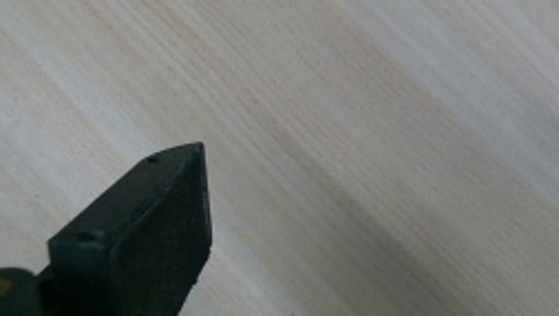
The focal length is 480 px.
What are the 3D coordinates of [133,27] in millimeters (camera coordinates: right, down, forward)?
(-46, -42, 160)

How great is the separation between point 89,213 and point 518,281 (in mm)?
115

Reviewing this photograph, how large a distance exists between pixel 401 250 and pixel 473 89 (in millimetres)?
55

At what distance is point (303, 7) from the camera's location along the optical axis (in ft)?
0.50

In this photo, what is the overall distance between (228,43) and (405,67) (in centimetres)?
5.6

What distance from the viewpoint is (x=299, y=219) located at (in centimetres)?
14.3

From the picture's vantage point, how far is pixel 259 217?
14.5 centimetres

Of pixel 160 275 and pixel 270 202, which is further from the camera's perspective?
pixel 270 202

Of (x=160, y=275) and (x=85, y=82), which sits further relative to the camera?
(x=85, y=82)

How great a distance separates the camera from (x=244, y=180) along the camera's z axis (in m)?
0.15

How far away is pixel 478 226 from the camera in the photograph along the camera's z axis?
13.6cm

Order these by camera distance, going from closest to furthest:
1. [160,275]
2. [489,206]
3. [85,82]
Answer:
[160,275]
[489,206]
[85,82]

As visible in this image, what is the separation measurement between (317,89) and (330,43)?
16mm

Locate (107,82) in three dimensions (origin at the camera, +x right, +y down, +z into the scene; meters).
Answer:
(-0.053, -0.024, 0.158)

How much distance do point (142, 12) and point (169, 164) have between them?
0.293 feet

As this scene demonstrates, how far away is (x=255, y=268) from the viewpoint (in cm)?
14.3

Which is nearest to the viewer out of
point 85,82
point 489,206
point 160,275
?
point 160,275

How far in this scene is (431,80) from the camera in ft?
0.47

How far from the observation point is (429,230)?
13.7cm

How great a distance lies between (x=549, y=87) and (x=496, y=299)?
0.07 m

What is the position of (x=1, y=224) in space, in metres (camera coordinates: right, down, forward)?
(-0.080, 0.019, 0.155)

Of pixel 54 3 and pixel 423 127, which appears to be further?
pixel 54 3

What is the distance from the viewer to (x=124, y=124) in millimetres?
155
